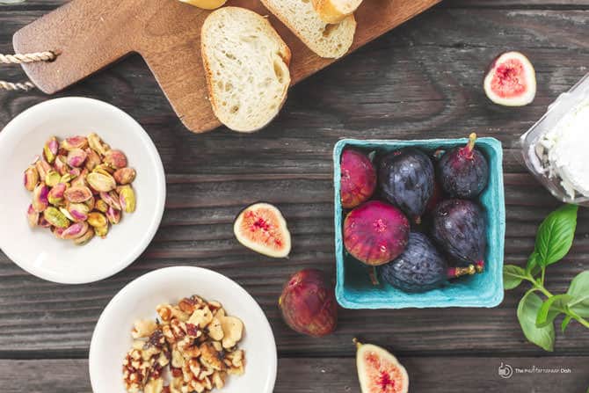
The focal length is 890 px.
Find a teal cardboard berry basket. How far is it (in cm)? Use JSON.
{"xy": [451, 293], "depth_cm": 61.8}
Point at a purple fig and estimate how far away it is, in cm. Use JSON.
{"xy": [463, 171], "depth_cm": 60.2}
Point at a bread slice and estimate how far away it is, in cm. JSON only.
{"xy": [244, 68], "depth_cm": 67.8}
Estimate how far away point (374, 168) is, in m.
0.62
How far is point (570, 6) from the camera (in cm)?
69.7
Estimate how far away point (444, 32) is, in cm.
69.8
